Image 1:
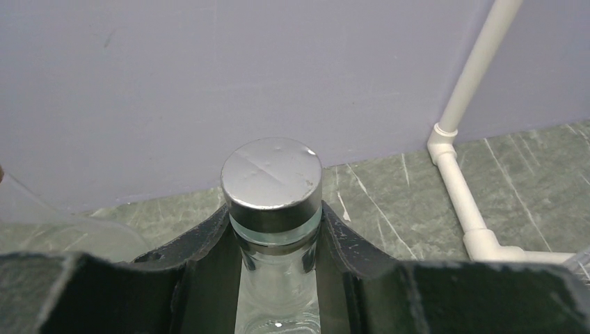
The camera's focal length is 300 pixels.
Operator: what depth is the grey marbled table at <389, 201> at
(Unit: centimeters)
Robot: 40.9
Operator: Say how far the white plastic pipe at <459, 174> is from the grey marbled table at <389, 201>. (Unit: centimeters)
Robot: 10.1
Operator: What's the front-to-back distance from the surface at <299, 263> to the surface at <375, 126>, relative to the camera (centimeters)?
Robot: 30.7
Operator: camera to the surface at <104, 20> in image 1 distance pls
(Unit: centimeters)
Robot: 26.7
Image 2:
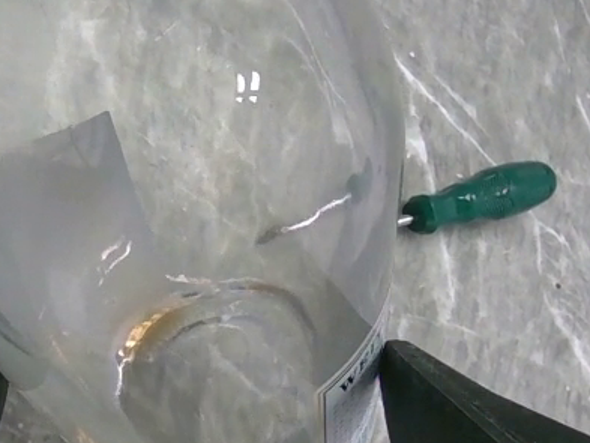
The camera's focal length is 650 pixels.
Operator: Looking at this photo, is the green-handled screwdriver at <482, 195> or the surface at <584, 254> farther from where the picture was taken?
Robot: surface at <584, 254>
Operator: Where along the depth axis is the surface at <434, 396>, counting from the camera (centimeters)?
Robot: 11.1
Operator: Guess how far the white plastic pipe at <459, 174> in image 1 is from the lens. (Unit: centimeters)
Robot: 40.5
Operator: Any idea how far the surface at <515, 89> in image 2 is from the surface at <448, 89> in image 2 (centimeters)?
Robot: 5.1
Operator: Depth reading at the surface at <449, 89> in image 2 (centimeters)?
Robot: 35.9
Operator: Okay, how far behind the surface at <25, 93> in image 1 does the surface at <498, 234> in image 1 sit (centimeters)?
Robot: 7.9
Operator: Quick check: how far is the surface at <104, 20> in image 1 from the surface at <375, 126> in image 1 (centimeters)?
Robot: 33.5
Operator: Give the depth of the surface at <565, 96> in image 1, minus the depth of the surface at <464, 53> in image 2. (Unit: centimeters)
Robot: 10.3
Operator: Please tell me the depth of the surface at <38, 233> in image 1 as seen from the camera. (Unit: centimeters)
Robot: 38.2
